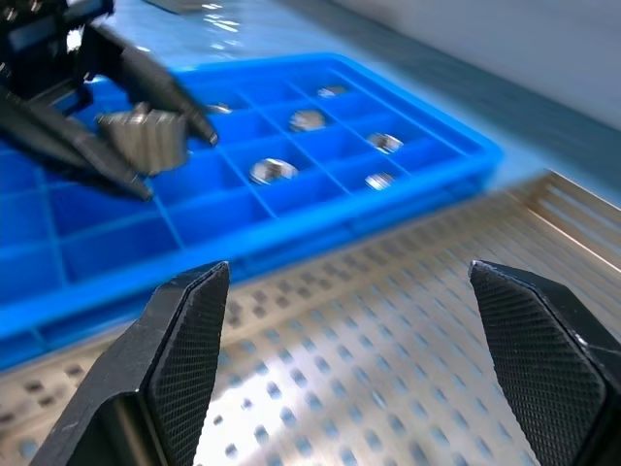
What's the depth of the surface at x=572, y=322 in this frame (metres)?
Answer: 0.067 metres
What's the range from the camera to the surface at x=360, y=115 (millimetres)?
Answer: 379 millimetres
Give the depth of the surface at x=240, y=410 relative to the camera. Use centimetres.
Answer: 18.4 centimetres
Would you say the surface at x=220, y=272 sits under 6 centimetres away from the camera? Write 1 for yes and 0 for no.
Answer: 0
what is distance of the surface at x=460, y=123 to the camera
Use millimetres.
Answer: 311 millimetres
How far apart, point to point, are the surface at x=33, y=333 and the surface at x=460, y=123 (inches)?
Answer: 12.3 inches
